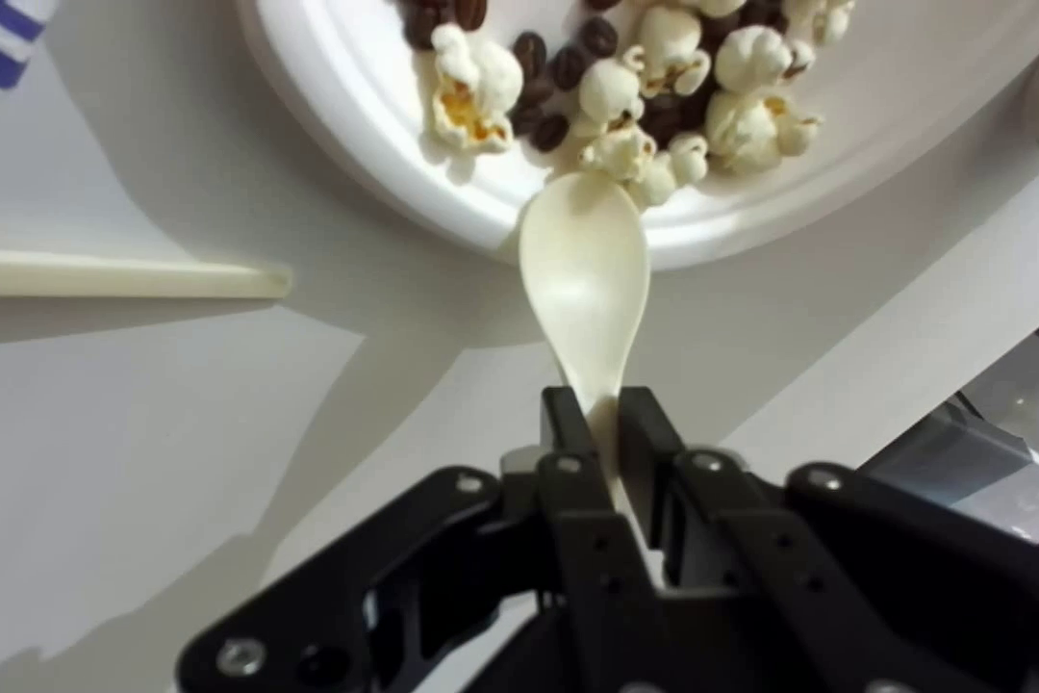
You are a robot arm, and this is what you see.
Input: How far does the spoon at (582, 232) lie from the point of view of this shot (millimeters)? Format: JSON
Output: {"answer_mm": 184}
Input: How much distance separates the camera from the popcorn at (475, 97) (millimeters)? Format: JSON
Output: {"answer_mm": 163}
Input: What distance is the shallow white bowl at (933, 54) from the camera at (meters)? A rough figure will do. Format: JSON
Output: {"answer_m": 0.20}
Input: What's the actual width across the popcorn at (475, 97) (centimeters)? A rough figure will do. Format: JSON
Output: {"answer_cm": 2}
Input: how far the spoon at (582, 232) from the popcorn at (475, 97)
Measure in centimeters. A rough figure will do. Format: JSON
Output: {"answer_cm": 4}
